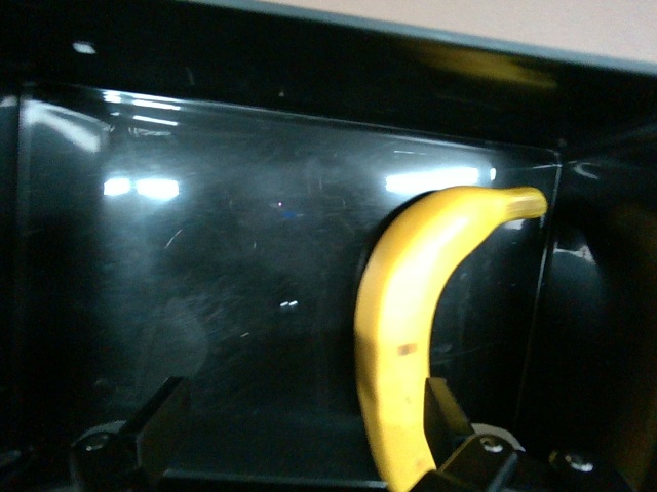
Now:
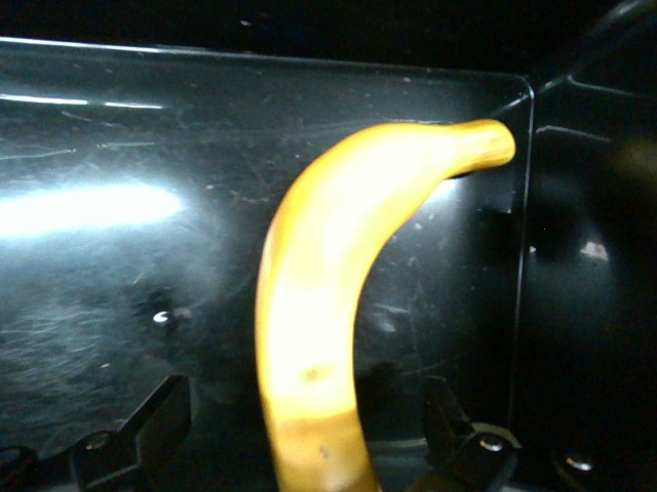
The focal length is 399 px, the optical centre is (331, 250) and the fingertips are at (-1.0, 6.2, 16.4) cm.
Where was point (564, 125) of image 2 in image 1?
[581, 191]
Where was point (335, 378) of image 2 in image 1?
[418, 353]
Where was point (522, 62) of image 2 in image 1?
[558, 145]
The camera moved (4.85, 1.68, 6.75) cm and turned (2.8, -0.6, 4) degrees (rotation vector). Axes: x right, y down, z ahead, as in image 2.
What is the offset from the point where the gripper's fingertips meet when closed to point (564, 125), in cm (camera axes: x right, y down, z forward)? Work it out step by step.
Same point in image 1: (581, 191)
Lens distortion: small
With the camera's turn undone = (581, 191) rotated by (-2.8, 0.6, -4) degrees = (581, 193)
Parallax in y = 193 − 125 = 68 px
Pixels from centre = 193 − 250 = -57 px
Depth = (focal length × move down − pixels from centre × move ahead) / parallax = (399 × 1.68 − (-57) × 6.75) / 68 = (670.32 − (-384.75)) / 68 = 1055.07 / 68 = 15.5 cm
Right of the camera = (x − centre x) × depth / focal length = (564 − 331) × 15.5 / 399 = 9.1 cm
Down from the camera = (y − centre y) × depth / focal length = (125 − 250) × 15.5 / 399 = -4.9 cm
From the fingertips = (right, down, depth) − fingertips = (9.1, -4.9, 15.5) − (-1.0, 6.2, 16.4) = (10.1, -11.1, -0.9) cm
Is that point where the fingertips would close? no
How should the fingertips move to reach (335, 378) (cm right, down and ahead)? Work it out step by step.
Same point in image 1: (418, 353)
Lens distortion: small
With the camera's turn undone = (418, 353) rotated by (-2.8, 0.6, -4) degrees = (431, 368)
Parallax in x = 431 − 335 = 96 px
Pixels from centre = 431 − 331 = 100 px
Depth = (focal length × move right − pixels from centre × move ahead) / parallax = (399 × 4.85 − 100 × 6.75) / 96 = (1935.15 − 675) / 96 = 1260.15 / 96 = 13.1 cm
Right of the camera = (x − centre x) × depth / focal length = (335 − 331) × 13.1 / 399 = 0.1 cm
Down from the camera = (y − centre y) × depth / focal length = (378 − 250) × 13.1 / 399 = 4.2 cm
From the fingertips = (right, down, depth) − fingertips = (0.1, 4.2, 13.1) − (-1.0, 6.2, 16.4) = (1.1, -2.0, -3.3) cm
Is that point where the fingertips would close? no
